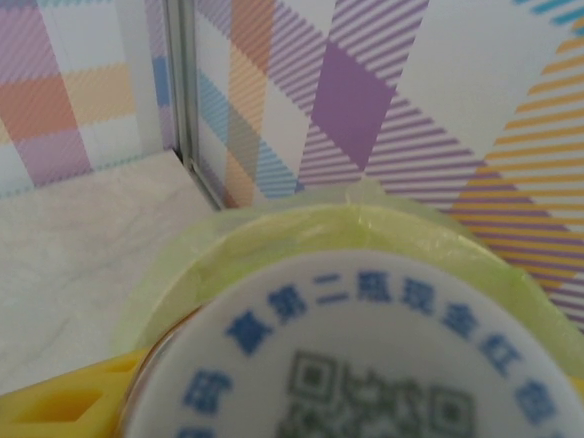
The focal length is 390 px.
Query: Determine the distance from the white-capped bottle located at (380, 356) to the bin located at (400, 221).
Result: 22.3 cm.
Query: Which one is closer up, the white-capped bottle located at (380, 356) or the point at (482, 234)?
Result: The white-capped bottle located at (380, 356).
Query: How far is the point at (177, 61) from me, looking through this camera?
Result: 58.5 cm.
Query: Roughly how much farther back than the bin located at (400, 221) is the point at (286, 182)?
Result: 23.5 cm.
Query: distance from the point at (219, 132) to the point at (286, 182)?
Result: 18.7 cm.
